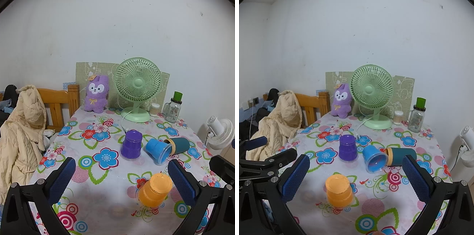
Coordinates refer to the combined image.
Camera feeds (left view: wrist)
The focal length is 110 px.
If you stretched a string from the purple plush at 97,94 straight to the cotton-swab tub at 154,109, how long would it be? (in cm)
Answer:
35.5
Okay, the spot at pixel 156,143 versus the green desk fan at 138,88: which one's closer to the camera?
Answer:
spot at pixel 156,143
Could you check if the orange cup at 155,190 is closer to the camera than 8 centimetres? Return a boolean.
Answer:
False
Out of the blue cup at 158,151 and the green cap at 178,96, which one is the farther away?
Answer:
green cap
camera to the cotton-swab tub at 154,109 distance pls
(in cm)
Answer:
66.1
